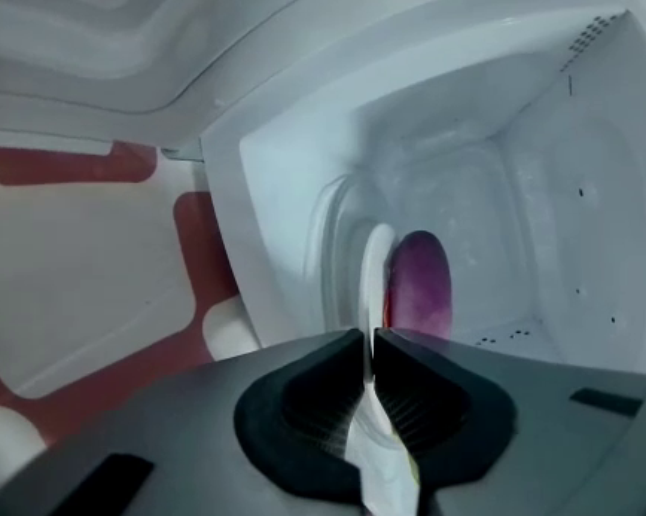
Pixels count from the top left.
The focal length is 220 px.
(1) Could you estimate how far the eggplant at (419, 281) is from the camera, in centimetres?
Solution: Approximately 13.8 cm.
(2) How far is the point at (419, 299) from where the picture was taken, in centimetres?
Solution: 13.7 cm or so.
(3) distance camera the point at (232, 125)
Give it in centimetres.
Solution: The depth is 9.3 cm.
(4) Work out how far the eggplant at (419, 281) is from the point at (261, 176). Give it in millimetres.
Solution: Around 113 mm.
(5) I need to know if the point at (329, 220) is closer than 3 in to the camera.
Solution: no
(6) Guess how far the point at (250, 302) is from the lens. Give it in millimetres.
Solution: I'd estimate 111 mm.
